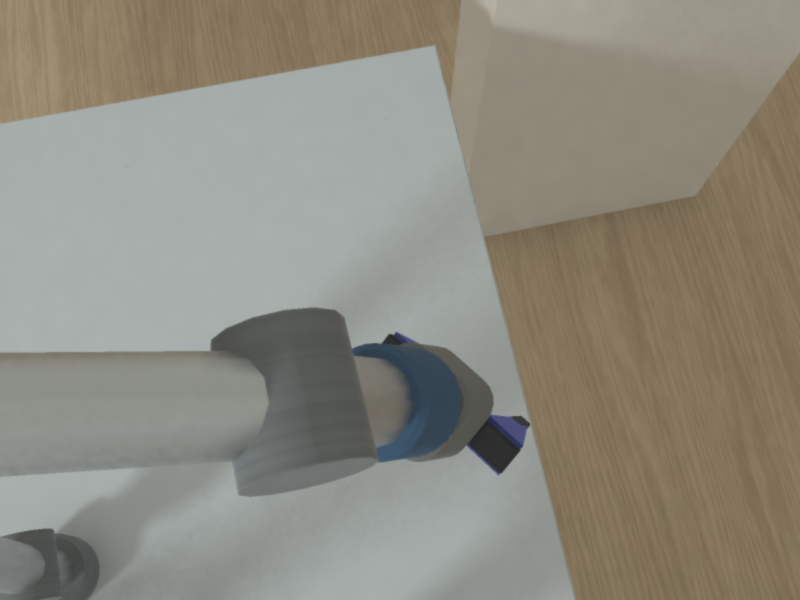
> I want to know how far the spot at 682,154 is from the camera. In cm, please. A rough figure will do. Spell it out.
One hundred sixty-two centimetres
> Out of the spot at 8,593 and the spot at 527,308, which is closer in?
The spot at 8,593
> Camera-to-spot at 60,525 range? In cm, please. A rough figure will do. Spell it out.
Eighty-nine centimetres
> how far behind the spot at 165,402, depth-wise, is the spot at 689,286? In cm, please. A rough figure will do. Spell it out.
One hundred forty-six centimetres
